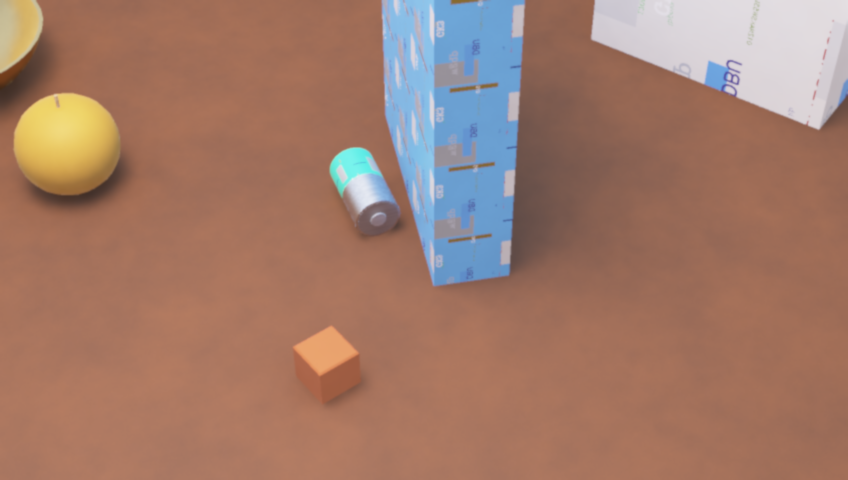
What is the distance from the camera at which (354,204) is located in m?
0.93

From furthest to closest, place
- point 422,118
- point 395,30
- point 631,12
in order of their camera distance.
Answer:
1. point 631,12
2. point 395,30
3. point 422,118

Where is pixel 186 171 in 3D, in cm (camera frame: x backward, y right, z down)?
(-99.2, -17.8, -5.1)

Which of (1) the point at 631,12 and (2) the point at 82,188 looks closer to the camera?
(2) the point at 82,188

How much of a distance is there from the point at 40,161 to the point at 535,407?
38.7cm

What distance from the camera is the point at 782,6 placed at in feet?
3.21

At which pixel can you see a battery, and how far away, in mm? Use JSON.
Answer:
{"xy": [364, 192], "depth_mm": 926}

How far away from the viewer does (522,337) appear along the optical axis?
87.0 centimetres

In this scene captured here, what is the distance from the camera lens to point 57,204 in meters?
0.97

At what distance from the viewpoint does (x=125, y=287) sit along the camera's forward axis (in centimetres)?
90.5

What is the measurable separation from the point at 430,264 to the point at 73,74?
14.58 inches

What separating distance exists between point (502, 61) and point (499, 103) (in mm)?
31

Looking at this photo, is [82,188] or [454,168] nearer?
[454,168]

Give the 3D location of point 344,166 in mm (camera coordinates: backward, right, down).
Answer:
(-949, -57, -53)

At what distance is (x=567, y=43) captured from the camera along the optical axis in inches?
43.59

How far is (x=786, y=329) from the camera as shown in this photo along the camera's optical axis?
87.4cm

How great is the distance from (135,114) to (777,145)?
498 millimetres

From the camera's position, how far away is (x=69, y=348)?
0.86 metres
